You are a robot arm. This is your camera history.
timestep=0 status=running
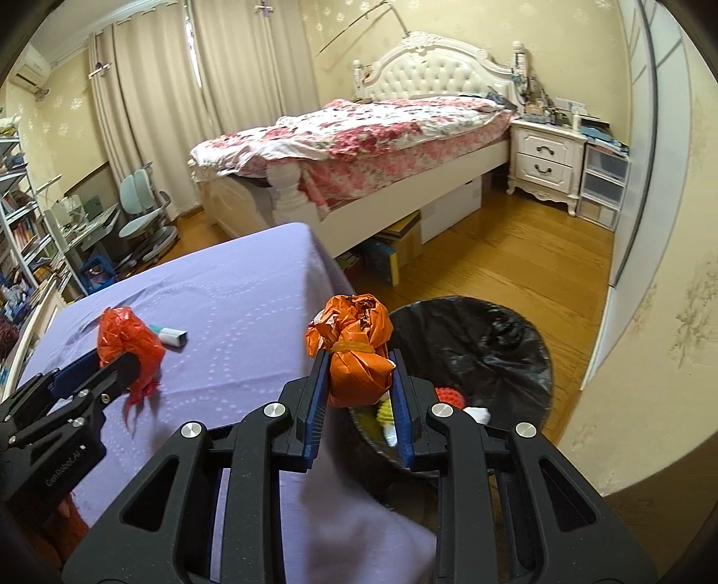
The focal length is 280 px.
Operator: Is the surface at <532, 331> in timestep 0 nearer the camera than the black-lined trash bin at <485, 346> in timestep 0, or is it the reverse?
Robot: The surface at <532, 331> in timestep 0 is closer to the camera.
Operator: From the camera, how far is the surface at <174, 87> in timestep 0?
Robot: Looks like 170.6 centimeters.
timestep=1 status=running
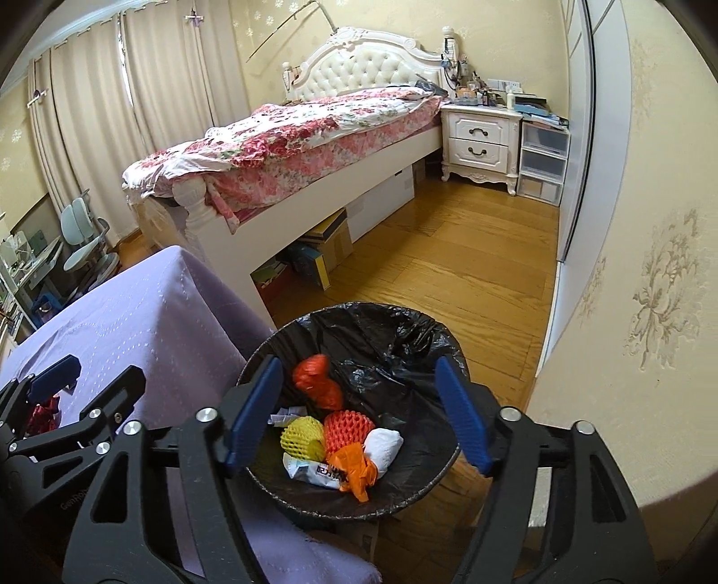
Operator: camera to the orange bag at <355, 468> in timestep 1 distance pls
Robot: Close to 24.7 centimeters.
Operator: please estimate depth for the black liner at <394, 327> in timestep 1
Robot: 36.0 centimeters, roughly.
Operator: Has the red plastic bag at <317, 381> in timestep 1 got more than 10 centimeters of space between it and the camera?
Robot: Yes
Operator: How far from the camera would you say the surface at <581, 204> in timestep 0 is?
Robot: It's 133.1 centimeters away.
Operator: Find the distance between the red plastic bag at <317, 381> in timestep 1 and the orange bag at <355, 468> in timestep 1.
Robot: I get 11.1 centimeters.
